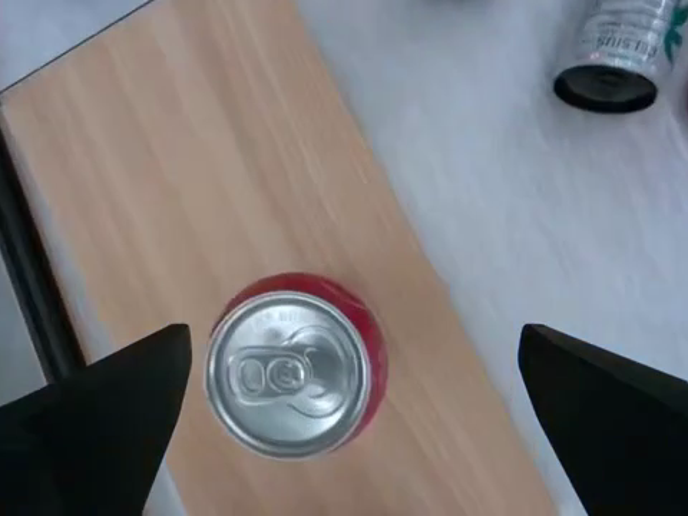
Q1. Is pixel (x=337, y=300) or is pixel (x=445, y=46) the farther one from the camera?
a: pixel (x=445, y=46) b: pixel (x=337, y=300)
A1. a

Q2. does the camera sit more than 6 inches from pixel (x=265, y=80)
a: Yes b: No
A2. a

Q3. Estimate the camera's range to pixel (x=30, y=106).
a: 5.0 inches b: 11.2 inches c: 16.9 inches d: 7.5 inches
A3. b

